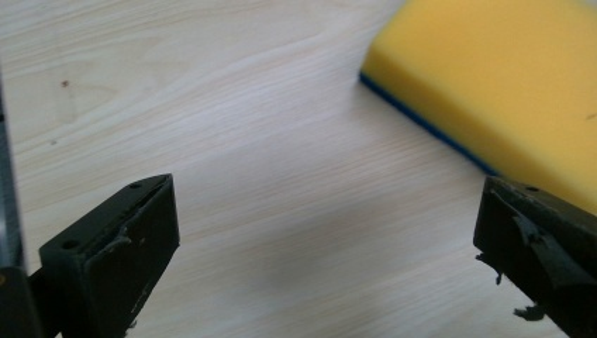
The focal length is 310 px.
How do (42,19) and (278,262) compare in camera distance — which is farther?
(42,19)

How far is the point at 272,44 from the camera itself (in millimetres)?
167

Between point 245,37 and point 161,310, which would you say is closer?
point 161,310

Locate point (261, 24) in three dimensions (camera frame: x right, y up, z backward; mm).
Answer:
(-21, 80, -169)

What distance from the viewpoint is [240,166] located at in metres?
0.154

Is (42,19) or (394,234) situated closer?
(394,234)

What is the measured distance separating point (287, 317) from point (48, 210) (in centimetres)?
13.1

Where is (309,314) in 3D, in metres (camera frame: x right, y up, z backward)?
(0.005, -0.067, -0.140)

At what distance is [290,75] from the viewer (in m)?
0.163

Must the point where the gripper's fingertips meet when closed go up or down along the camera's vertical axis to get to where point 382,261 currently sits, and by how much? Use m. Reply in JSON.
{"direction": "down", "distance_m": 0.036}

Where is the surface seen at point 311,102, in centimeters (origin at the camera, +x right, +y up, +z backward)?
(0.7, 3.5, -16.0)

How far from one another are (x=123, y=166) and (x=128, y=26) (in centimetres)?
8.2

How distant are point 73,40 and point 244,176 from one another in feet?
0.418

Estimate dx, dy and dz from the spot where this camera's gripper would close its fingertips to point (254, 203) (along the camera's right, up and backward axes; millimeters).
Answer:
(-31, -9, -37)

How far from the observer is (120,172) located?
155mm

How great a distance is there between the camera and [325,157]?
0.505ft

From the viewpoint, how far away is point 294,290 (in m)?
0.142

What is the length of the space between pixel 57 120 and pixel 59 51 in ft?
0.135

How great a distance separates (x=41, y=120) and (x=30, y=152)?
0.018m

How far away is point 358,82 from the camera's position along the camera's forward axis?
16.1 cm

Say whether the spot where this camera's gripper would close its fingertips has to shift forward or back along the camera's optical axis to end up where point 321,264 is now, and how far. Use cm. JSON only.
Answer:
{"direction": "forward", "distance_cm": 3.1}

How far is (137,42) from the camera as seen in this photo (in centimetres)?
17.0

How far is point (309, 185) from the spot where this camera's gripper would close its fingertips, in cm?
3.8

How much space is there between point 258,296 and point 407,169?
94 millimetres

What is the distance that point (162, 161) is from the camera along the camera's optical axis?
156 millimetres
